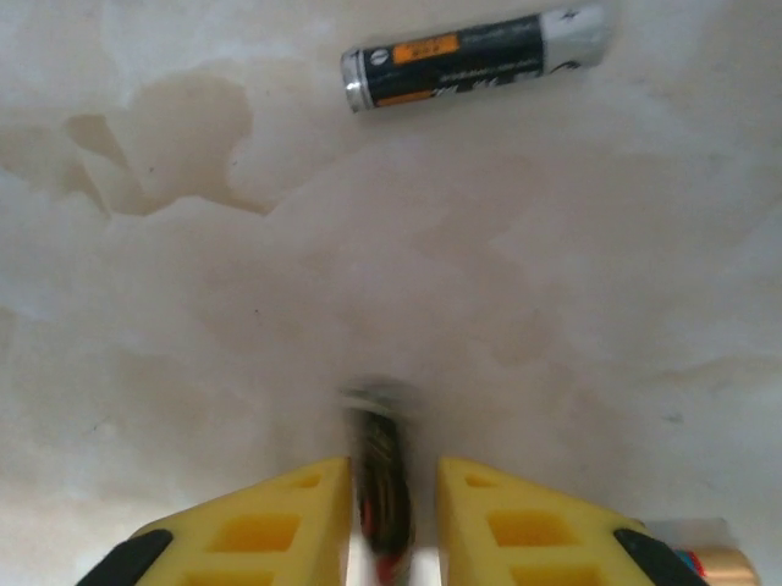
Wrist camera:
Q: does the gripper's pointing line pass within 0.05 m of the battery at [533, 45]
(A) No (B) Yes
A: A
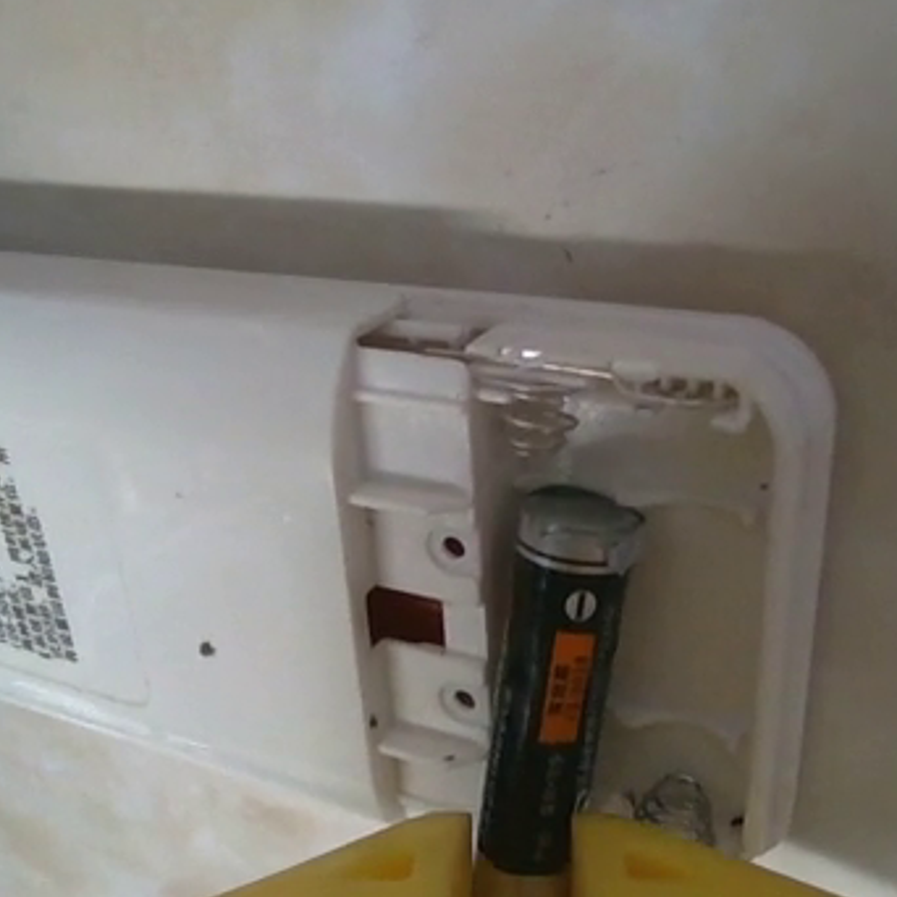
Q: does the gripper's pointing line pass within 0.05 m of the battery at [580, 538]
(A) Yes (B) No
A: A
